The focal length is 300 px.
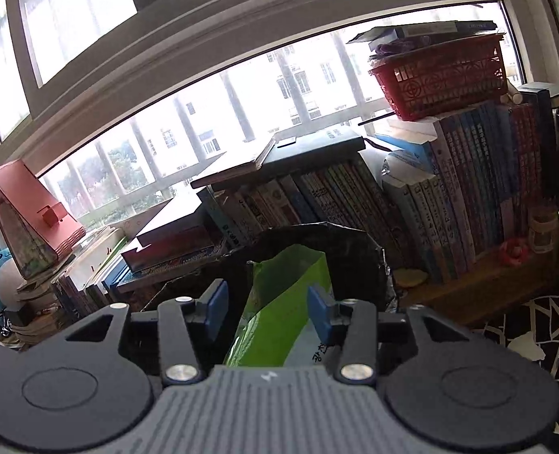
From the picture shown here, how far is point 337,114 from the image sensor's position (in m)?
0.569

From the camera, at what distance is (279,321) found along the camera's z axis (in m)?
0.246

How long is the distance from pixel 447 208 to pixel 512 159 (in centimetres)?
14.0

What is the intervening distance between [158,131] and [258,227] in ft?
1.164

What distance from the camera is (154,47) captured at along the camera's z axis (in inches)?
16.06

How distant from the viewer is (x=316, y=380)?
57mm

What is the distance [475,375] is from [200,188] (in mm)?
381

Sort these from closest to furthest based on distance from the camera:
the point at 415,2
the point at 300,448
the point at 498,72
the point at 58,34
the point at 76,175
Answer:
the point at 300,448
the point at 498,72
the point at 415,2
the point at 58,34
the point at 76,175

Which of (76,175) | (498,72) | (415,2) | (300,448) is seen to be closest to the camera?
(300,448)

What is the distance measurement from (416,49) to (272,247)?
300mm

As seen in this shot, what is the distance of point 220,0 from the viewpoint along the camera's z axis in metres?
0.366

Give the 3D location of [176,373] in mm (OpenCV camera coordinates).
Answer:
(-21, 31, 55)

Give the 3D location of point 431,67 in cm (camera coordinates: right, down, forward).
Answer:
(20.0, -20.5, 31.5)

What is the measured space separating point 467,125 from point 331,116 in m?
0.299

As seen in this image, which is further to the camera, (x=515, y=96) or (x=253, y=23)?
(x=253, y=23)

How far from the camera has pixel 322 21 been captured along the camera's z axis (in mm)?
401

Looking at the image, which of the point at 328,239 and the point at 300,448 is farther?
the point at 328,239

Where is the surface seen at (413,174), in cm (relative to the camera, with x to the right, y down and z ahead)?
(17.3, -6.6, 35.8)

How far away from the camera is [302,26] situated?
1.333 ft

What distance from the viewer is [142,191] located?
2.154 feet

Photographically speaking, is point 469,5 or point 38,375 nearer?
point 38,375

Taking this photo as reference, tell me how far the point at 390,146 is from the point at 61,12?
0.782m

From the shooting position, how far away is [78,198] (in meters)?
0.680
